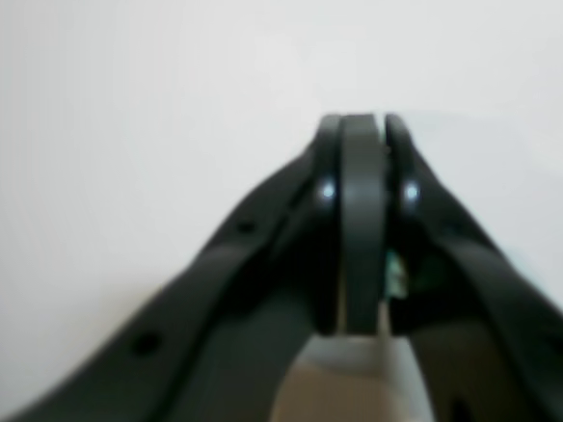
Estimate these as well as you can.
- Looking at this photo, what's the depth of point (161, 107)? Use cm.
- 15 cm.
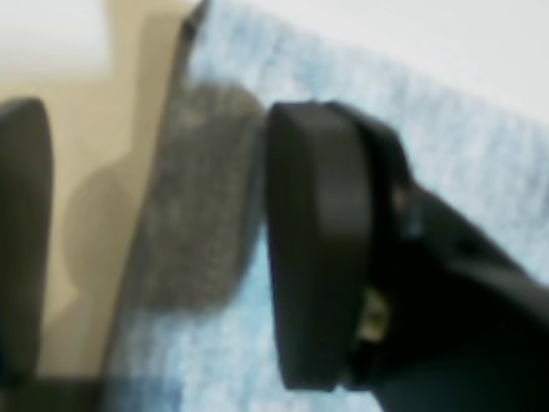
- Looking at this photo, what's the depth of the T-shirt at pixel (548, 221)? Use cm.
- 14 cm.
